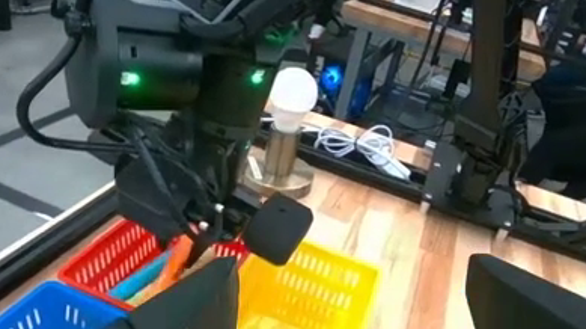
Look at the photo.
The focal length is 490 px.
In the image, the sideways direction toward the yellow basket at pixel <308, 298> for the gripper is left.
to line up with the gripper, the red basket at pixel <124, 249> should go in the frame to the right.
